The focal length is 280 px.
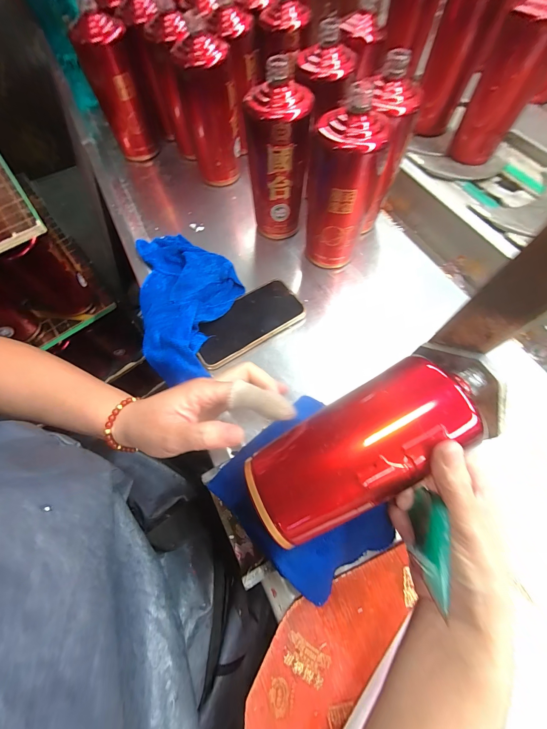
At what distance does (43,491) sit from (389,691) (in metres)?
0.262

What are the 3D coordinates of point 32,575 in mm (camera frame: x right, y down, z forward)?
(-138, 121, 157)

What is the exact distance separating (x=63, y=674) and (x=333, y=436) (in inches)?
8.04

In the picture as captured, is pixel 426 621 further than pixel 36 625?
Yes

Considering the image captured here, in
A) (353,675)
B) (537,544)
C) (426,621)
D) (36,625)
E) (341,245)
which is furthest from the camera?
(341,245)

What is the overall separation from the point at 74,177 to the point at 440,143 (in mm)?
1864

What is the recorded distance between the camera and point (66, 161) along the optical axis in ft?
5.535

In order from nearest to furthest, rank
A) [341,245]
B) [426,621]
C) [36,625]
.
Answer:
1. [36,625]
2. [426,621]
3. [341,245]

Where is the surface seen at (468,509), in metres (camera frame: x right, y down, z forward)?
(0.121, 0.090, 0.171)

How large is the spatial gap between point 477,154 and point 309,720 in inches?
29.13

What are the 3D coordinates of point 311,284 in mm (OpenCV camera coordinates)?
(57, -122, 420)

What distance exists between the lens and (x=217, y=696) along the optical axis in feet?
0.843

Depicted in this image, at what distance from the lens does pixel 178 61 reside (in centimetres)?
38.0

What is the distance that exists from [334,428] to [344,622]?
0.592 ft

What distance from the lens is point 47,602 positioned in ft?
0.513

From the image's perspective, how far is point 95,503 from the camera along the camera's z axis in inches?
7.88

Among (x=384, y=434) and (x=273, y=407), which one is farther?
(x=273, y=407)

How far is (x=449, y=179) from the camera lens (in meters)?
0.454

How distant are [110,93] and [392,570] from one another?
0.783 m

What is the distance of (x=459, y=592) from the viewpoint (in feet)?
0.573

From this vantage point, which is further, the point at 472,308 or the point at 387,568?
the point at 387,568

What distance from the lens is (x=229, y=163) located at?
0.486 m

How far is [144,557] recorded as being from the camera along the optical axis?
244 millimetres
